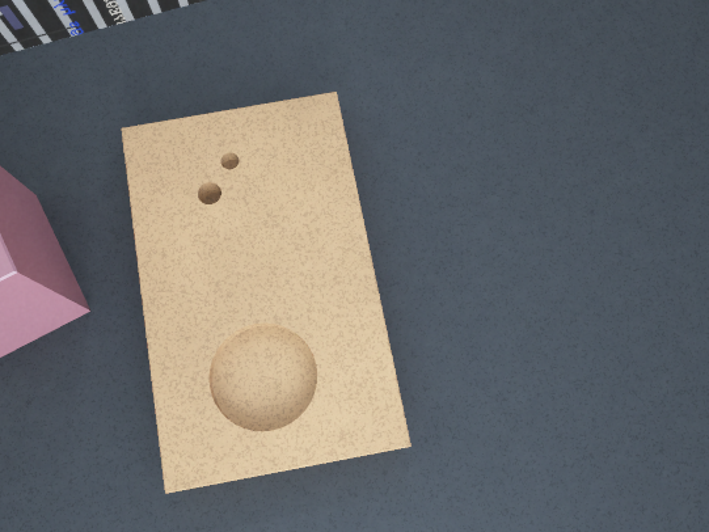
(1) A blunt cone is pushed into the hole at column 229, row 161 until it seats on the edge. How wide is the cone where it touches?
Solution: 0.8 cm.
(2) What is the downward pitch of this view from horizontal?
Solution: 73 degrees.
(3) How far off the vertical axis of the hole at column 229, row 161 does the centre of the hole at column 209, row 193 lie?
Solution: 1.8 cm.
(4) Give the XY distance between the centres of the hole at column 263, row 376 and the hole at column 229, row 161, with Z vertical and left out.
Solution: 10.1 cm.
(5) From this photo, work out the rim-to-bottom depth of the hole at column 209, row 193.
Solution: 1.2 cm.
